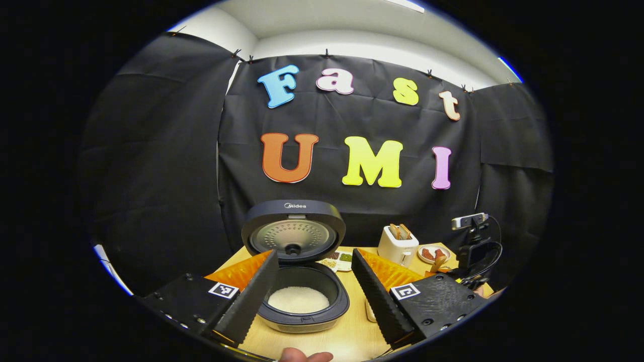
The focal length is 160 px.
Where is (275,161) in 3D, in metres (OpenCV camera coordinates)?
(-0.237, -0.136, 0.805)

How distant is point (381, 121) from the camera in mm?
779

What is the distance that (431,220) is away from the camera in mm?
773

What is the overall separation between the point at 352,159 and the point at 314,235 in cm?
57.3

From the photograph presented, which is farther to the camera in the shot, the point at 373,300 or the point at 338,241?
the point at 338,241

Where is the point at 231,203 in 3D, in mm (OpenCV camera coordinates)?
(-514, 129, 813)

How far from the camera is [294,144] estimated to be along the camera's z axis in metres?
0.800

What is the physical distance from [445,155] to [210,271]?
5.186ft

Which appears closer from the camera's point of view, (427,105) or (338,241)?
(338,241)

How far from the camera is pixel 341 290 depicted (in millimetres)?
248

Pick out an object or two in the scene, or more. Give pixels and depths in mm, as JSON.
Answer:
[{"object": "rice cooker", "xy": [302, 296], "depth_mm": 344}]

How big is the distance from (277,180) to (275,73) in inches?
29.22

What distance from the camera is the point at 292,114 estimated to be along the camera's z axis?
779mm

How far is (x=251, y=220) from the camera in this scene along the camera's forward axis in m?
0.242

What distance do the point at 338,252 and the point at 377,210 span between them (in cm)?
32.9

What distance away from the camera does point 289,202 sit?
10.35 inches

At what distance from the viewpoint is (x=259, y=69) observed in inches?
27.82
